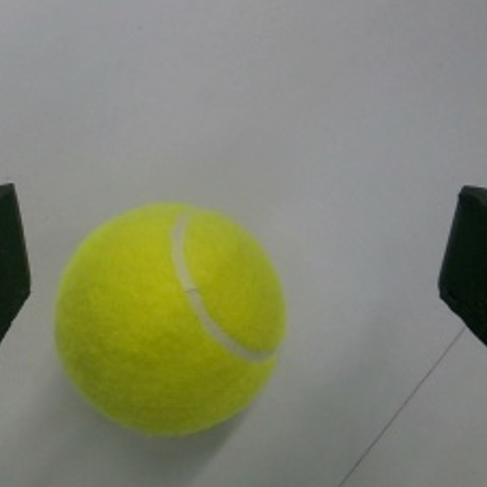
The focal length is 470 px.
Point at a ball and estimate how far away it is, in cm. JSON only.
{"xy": [171, 317], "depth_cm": 10.9}
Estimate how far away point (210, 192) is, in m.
0.19
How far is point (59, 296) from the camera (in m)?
0.12
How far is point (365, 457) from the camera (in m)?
0.17
